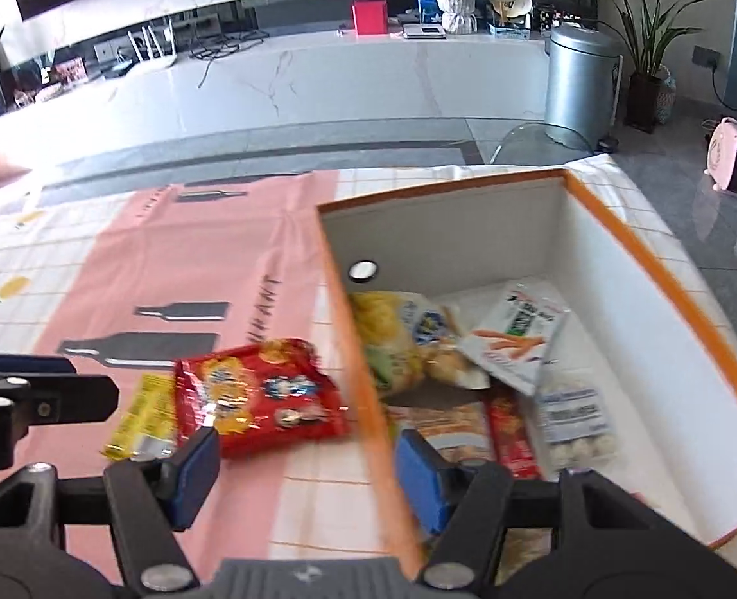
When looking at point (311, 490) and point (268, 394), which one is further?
point (268, 394)

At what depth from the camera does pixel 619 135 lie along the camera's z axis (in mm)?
1618

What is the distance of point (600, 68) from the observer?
4.323 ft

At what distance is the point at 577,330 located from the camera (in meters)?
0.393

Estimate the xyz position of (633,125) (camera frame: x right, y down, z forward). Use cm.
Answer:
(111.7, -72.1, 168.7)

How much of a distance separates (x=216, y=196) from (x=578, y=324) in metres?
0.451

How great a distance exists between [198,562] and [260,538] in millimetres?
45

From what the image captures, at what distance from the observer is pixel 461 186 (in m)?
0.358

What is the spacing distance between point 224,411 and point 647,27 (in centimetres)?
201.4

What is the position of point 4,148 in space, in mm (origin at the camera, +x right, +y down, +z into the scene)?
(-1654, -742, 1684)

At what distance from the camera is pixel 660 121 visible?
168.7 cm

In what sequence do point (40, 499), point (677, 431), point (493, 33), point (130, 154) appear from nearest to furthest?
point (40, 499)
point (677, 431)
point (493, 33)
point (130, 154)

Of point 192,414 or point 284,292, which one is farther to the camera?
point 284,292

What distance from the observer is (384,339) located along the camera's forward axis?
12.39 inches

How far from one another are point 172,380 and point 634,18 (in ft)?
6.916

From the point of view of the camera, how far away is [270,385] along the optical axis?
0.336m

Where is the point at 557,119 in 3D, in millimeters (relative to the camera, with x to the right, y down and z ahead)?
(685, -637, 1540)

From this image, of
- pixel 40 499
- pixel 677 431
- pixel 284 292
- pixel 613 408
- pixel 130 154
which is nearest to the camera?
pixel 40 499

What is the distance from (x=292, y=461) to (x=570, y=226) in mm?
291

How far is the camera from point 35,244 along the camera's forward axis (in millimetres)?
553

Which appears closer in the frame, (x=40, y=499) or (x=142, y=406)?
(x=40, y=499)

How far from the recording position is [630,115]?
166.9 centimetres

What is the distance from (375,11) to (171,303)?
157.9cm
